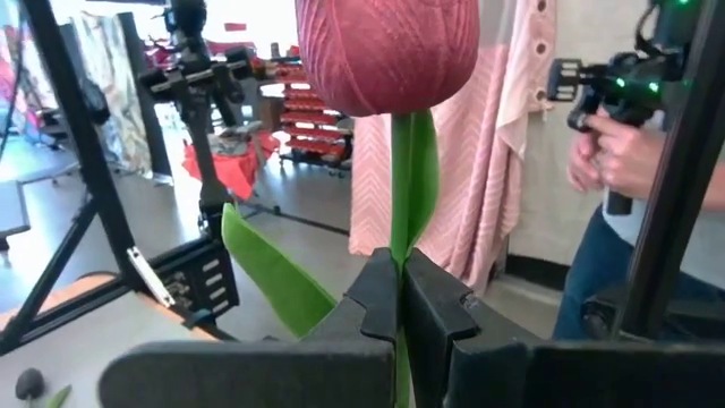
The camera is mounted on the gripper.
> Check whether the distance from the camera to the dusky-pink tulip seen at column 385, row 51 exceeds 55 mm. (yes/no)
Yes
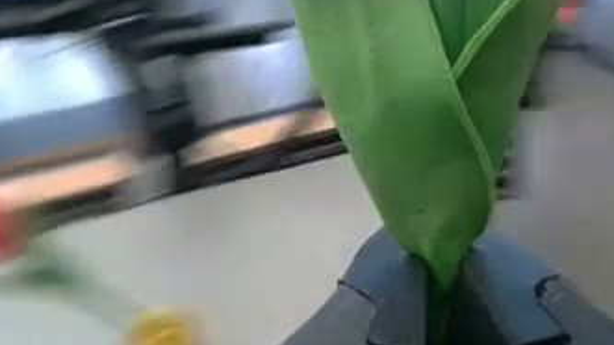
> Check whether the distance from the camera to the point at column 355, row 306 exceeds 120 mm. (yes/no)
No
